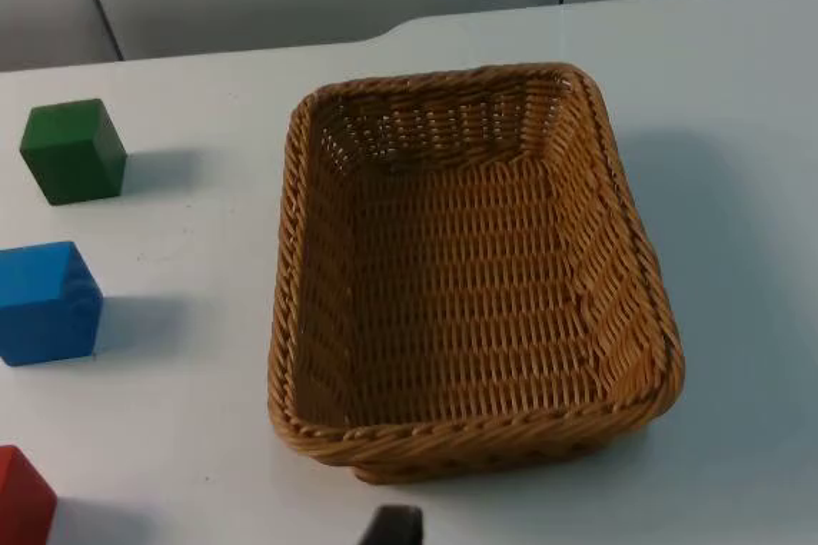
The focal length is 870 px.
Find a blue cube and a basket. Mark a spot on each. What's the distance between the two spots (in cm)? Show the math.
Blue cube: at (46, 302), depth ≈ 49.1 cm
Basket: at (472, 432), depth ≈ 39.5 cm
Gap across the image ≈ 24.4 cm
Depth gap = 49.1 − 39.5 = 9.6 cm
Distance = √(gap across the image² + depth gap²) = √(24.4² + 9.6²) = 26.2 cm
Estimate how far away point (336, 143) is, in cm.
57.7
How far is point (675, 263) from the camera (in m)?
0.542
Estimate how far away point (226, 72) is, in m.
0.722
